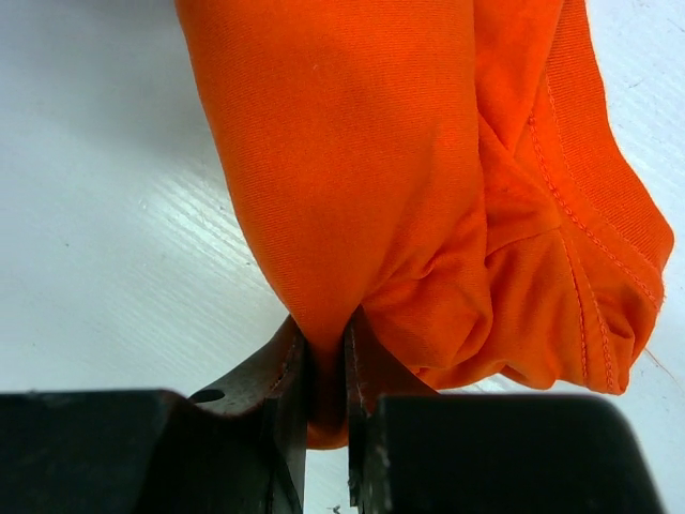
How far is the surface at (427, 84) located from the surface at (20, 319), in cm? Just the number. 20.1
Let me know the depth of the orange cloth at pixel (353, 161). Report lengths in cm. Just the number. 12.0
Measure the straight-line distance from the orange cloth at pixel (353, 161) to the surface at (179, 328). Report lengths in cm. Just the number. 11.6
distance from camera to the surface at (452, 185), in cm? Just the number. 13.7
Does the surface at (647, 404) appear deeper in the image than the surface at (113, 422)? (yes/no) Yes.
